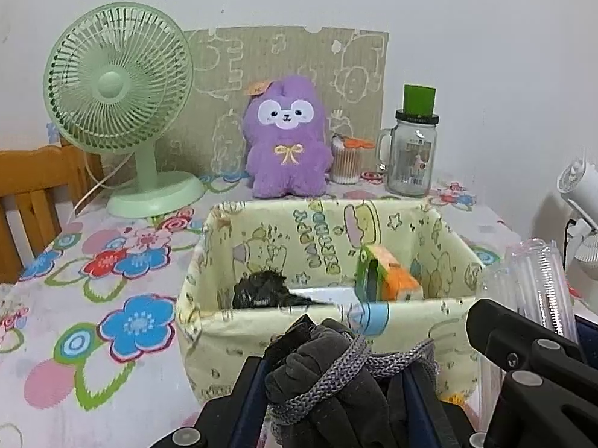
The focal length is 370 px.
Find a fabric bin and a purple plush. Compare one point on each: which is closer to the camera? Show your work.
Fabric bin: at (312, 240), depth ≈ 32.8 cm
Purple plush: at (285, 123), depth ≈ 55.3 cm
Compare the depths: 32.8 < 55.3
Closer to the camera: fabric bin
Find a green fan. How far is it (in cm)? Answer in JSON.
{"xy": [117, 80], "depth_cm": 36.2}
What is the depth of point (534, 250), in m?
0.12
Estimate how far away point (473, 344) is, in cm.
12.7
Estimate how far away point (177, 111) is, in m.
0.44
